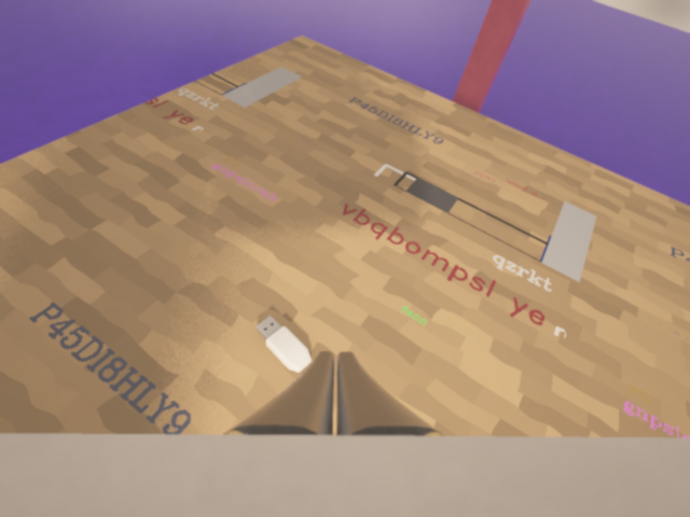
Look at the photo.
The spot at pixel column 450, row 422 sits 22.3 centimetres from the camera.
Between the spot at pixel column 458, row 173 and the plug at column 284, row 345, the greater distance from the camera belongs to the spot at pixel column 458, row 173.
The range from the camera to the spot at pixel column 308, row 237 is 29.7 centimetres.
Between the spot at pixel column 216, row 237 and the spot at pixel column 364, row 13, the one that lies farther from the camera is the spot at pixel column 364, row 13.
